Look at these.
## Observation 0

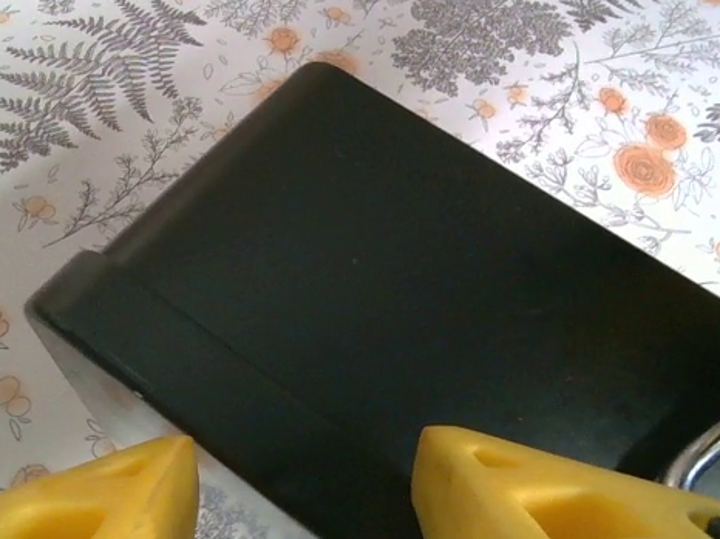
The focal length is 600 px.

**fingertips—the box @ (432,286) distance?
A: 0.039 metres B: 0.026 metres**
A: 0.039 metres

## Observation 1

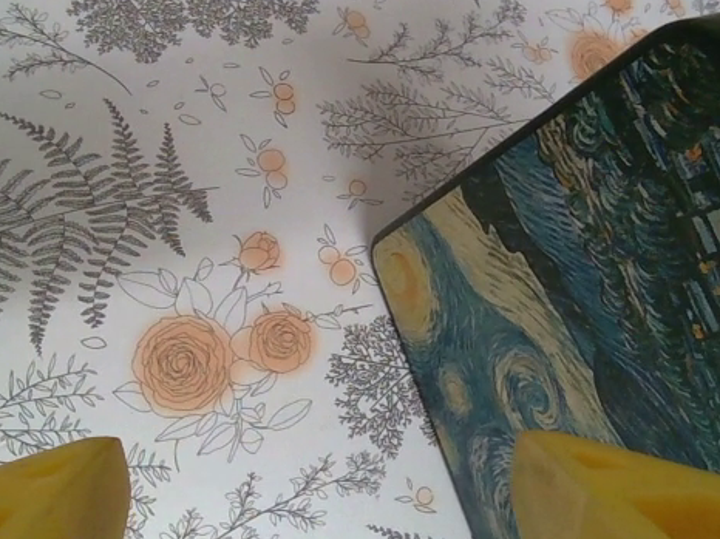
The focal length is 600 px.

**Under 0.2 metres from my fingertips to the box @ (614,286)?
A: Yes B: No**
A: Yes

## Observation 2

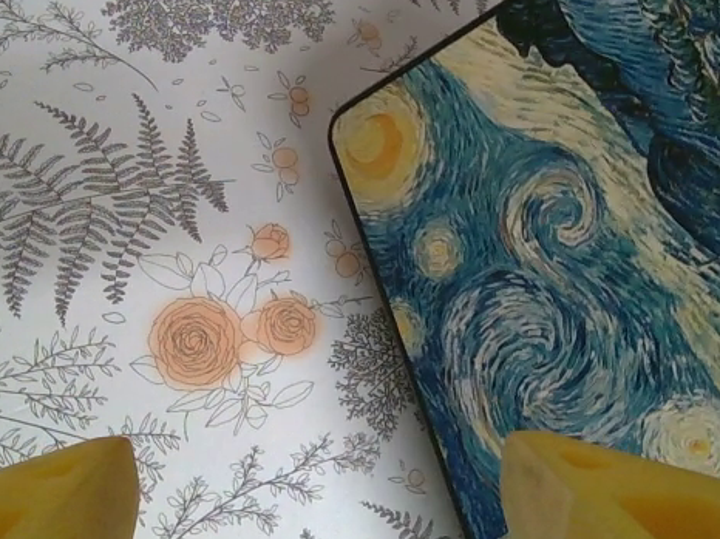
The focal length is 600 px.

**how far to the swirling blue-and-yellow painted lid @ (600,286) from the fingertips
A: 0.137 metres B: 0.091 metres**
A: 0.137 metres

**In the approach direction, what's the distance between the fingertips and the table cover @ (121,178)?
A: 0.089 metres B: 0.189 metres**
B: 0.189 metres

